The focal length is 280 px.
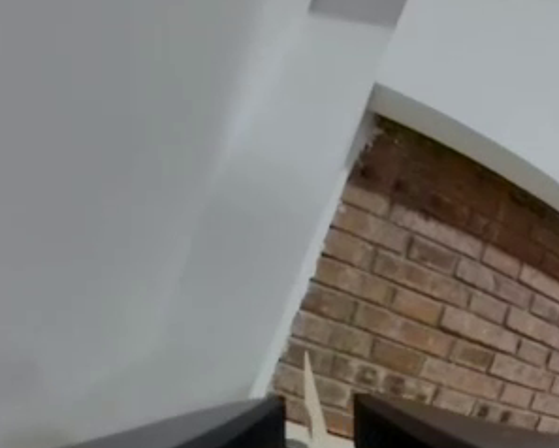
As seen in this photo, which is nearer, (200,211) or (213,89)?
(213,89)

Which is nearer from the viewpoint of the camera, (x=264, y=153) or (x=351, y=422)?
(x=264, y=153)

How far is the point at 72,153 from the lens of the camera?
0.187m

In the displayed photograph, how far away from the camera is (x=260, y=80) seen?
0.395 meters

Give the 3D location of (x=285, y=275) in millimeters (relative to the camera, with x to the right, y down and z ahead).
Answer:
(7, 73, 389)

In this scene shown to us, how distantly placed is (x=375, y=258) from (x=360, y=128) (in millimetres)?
269

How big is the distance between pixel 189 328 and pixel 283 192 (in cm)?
22.9

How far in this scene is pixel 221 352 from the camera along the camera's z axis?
14.53 inches

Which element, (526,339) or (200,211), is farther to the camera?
(526,339)

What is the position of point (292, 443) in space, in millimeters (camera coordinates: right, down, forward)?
(14, 410, 430)

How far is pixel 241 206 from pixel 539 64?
717mm

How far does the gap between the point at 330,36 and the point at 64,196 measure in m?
0.443

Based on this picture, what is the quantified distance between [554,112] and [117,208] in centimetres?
78.6

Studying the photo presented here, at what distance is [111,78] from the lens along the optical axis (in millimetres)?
193

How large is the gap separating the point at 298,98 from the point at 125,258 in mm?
321

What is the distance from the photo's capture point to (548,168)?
16.25 inches

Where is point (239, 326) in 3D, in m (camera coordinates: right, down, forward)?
(-0.058, 0.143, 0.377)

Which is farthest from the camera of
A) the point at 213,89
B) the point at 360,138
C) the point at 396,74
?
the point at 360,138

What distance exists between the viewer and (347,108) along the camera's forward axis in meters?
0.415

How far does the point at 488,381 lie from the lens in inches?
19.08

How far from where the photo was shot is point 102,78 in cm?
18.6

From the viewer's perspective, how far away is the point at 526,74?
1.444 ft

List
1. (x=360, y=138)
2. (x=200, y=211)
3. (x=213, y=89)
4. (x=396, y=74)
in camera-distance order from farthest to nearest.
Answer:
1. (x=360, y=138)
2. (x=396, y=74)
3. (x=200, y=211)
4. (x=213, y=89)
